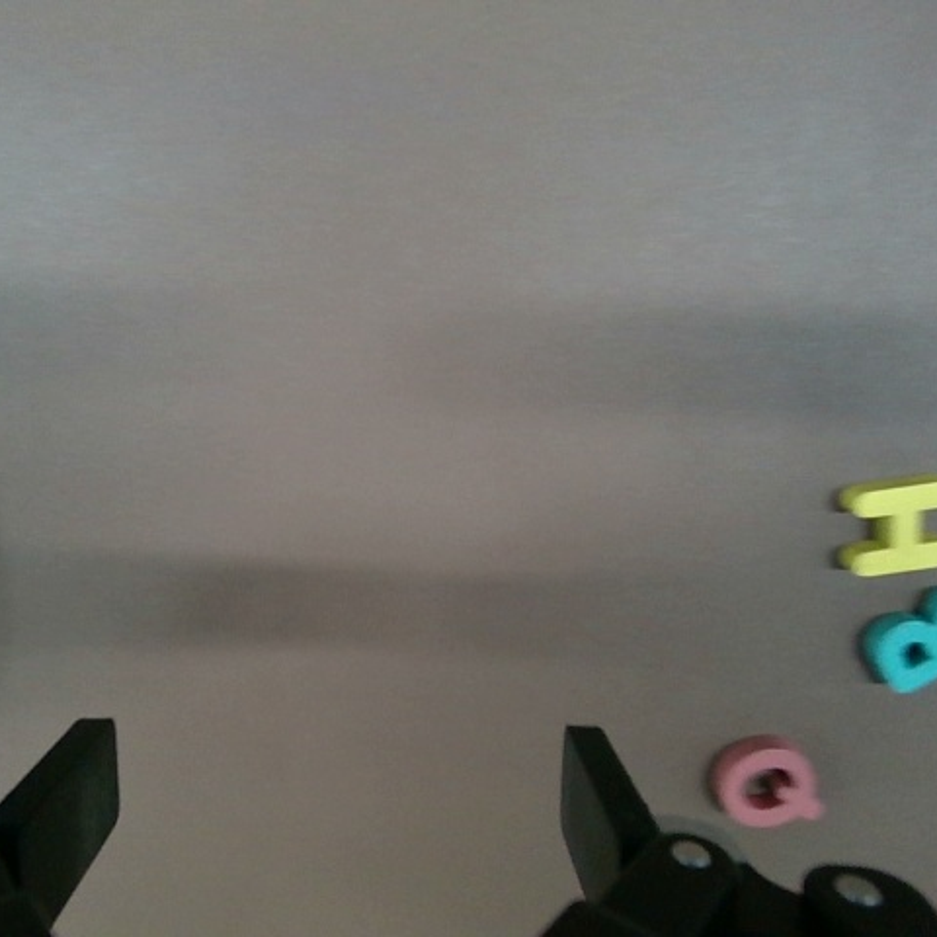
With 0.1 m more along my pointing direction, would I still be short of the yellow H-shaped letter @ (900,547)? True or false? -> false
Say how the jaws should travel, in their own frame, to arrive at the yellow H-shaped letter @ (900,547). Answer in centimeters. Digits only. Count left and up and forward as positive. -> -17.5, 3.3, 8.1
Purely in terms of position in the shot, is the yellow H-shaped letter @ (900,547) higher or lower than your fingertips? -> higher
